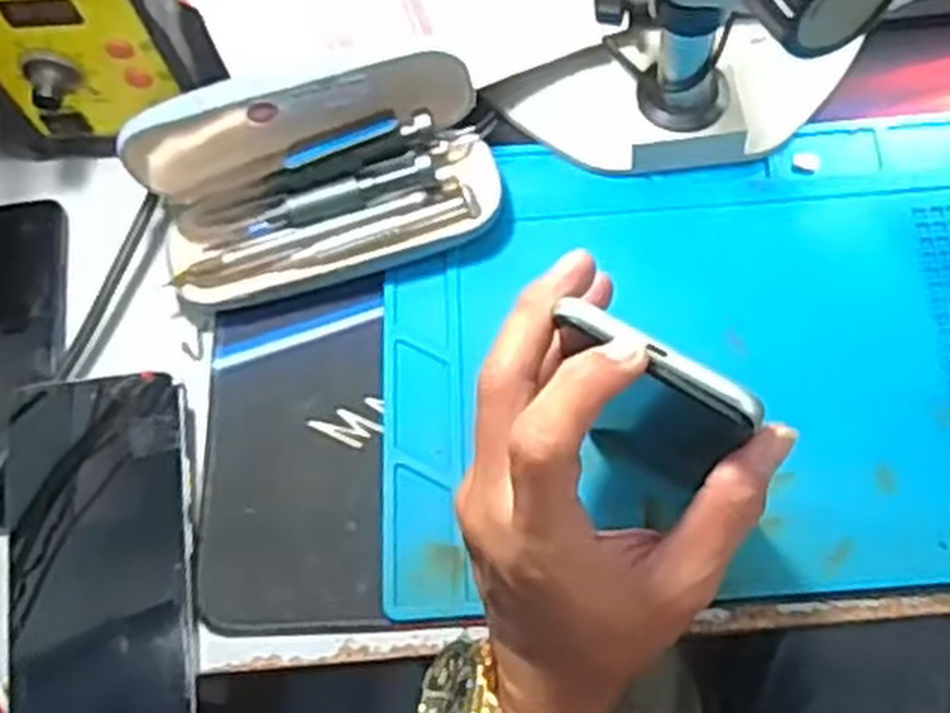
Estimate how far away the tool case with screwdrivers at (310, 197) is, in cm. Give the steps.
Edge pixels: (128, 173), (472, 82)
Real size ≈ 16.7 cm
Size in the image = √((472 - 128)² + (173 - 82)²) = 356 px
Focal length ≈ 1040 px
Distance = focal length × real size / size in the image = 1040 × 16.7 / 356 = 48.8 cm
